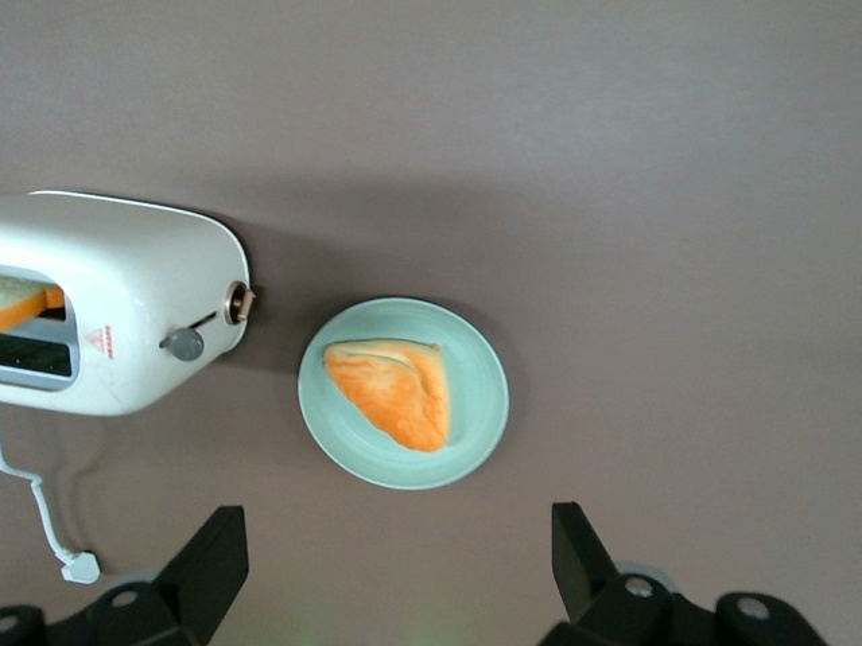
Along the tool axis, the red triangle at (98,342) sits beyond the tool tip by 191 mm.
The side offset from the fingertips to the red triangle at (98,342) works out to 217 mm to the left.
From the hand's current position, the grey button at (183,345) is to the left.
